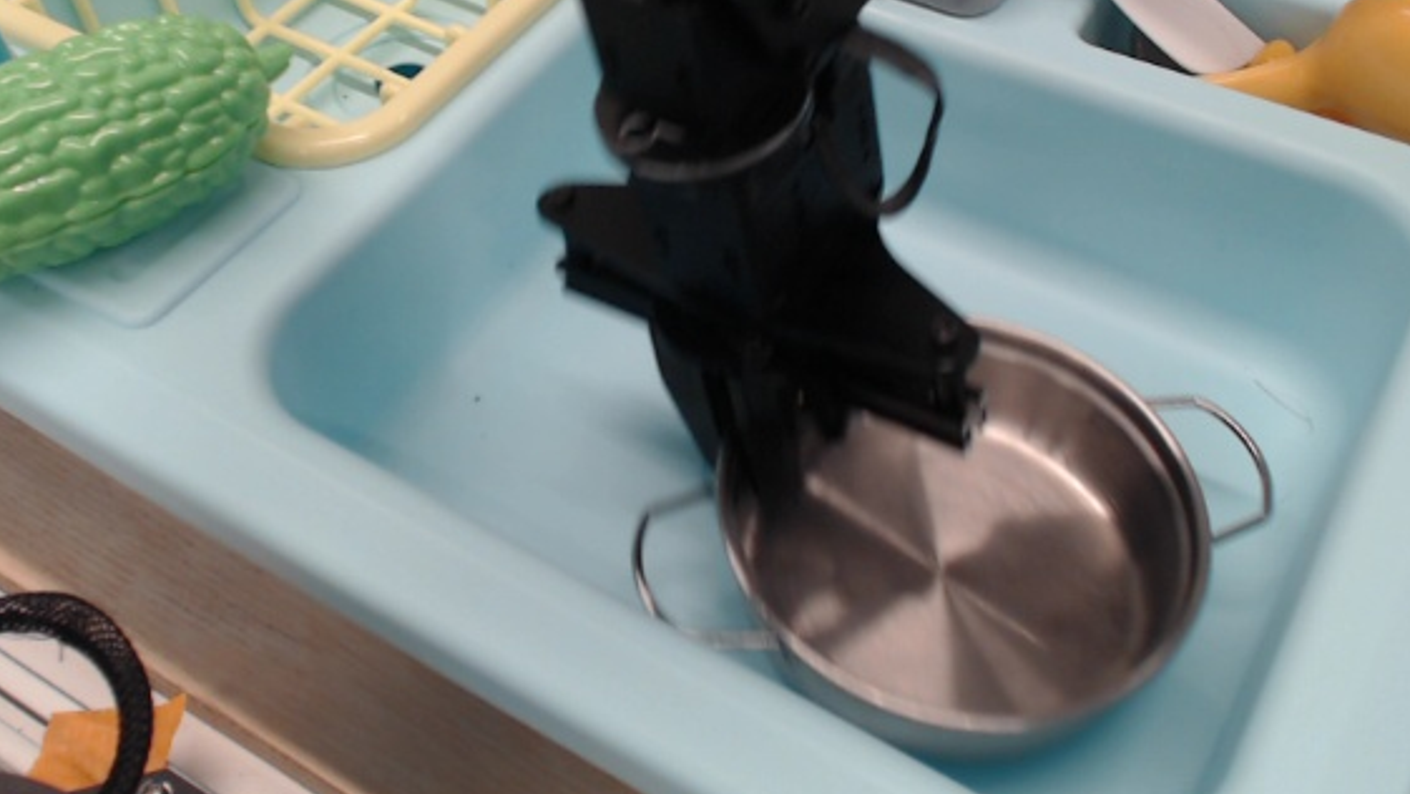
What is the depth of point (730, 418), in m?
0.343
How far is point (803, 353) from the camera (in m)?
0.309
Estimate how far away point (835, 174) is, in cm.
30.4
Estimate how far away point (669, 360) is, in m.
0.327
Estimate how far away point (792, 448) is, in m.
0.322
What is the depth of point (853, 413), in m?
0.346
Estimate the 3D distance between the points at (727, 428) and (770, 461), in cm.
1.5
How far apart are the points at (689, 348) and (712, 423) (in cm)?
2.5
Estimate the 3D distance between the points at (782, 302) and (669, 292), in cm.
3.4
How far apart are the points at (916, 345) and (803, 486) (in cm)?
6.3
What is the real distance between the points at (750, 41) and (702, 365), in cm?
8.9
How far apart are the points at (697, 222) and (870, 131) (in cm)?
4.6
